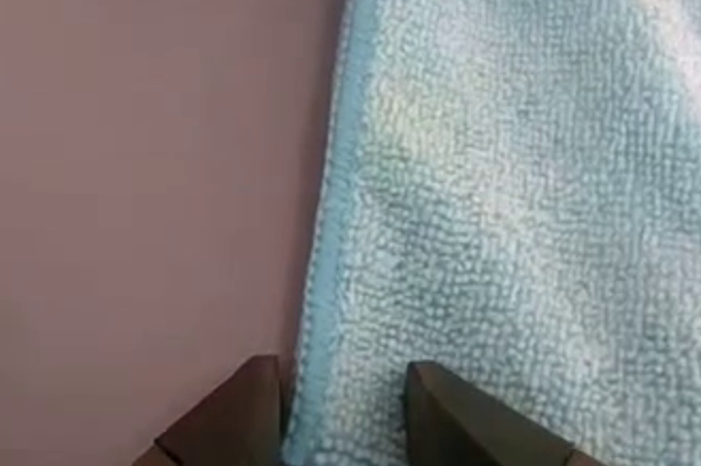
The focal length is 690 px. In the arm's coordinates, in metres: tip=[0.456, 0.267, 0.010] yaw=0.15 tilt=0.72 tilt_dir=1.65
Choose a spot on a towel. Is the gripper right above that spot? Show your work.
Towel: at (631, 224)
Spot straight below the gripper: (337, 392)
Offset right in the image ≈ 0.055 m
Offset up in the image ≈ 0.031 m
Image right, in the arm's axes = (cos(yaw), sin(yaw)) = (cos(0.15), sin(0.15)) = (0.989, 0.149)
Image up, in the arm's axes = (-sin(yaw), cos(yaw)) = (-0.149, 0.989)
Move = offset right × image right + offset up × image up = 0.055 × (0.989, 0.149) + 0.031 × (-0.149, 0.989) = (0.050, 0.039) m
Target = tip + move = (0.456, 0.267) + (0.050, 0.039) = (0.506, 0.306) m
Distance to move = √(0.050² + 0.039²) = 0.063 m
Lined up (within 0.02 m)? 0.063 ≥ 0.02, so no
